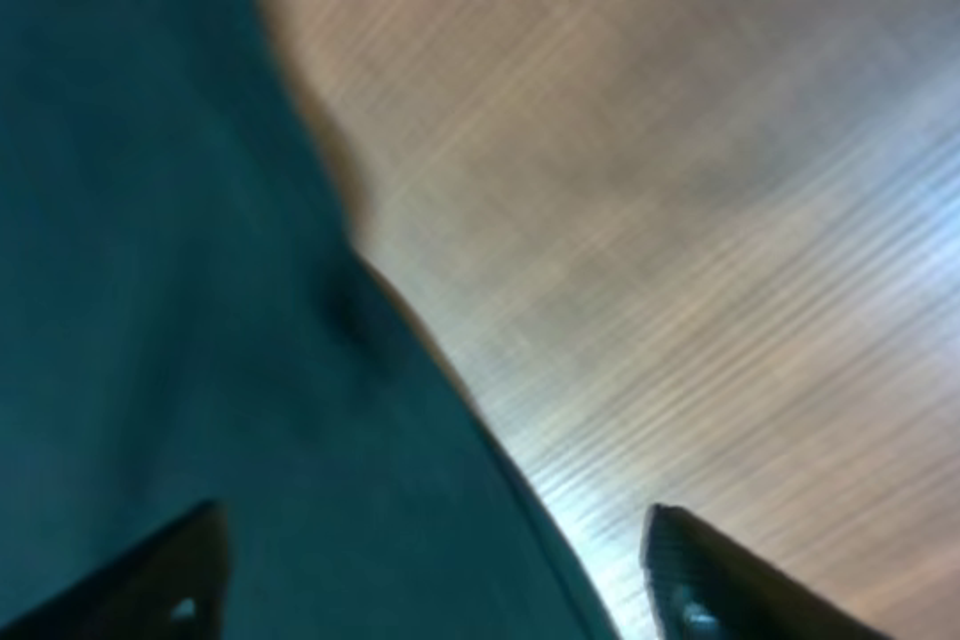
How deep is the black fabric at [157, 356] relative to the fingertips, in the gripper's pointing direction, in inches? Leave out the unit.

4.7

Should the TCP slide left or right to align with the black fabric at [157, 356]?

left

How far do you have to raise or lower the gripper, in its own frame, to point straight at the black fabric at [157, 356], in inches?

down 1.3

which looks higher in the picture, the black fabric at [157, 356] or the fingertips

the black fabric at [157, 356]

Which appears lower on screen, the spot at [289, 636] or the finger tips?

the spot at [289, 636]

